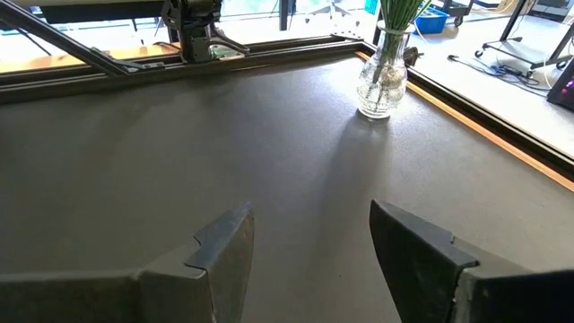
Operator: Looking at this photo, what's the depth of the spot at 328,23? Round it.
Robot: ~3.43m
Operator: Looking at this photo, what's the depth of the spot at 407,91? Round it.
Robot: ~0.54m
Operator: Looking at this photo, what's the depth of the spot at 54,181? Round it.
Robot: ~0.32m
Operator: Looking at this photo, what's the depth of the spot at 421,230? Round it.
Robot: ~0.08m
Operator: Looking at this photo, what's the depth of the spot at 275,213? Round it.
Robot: ~0.31m
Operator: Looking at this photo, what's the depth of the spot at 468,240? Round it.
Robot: ~0.29m
